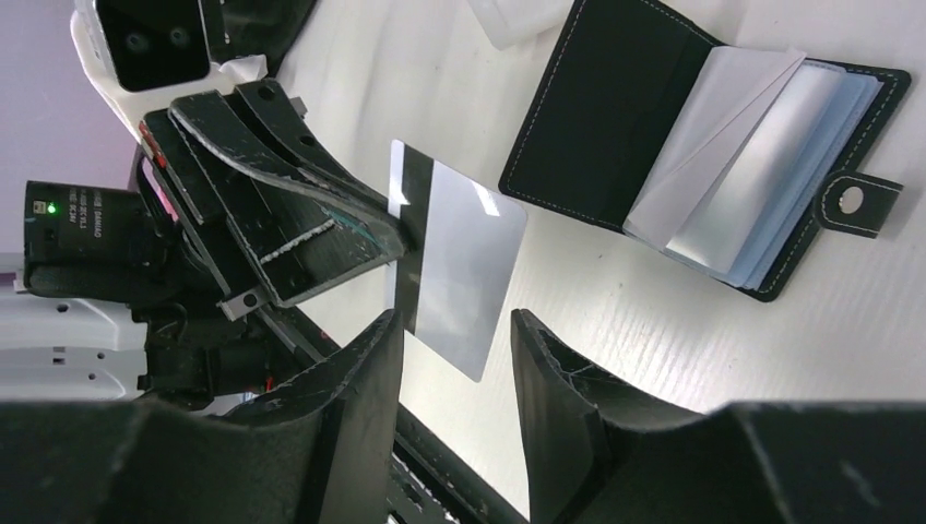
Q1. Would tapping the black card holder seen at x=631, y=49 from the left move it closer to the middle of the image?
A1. no

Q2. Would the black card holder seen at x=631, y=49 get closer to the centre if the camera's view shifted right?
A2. yes

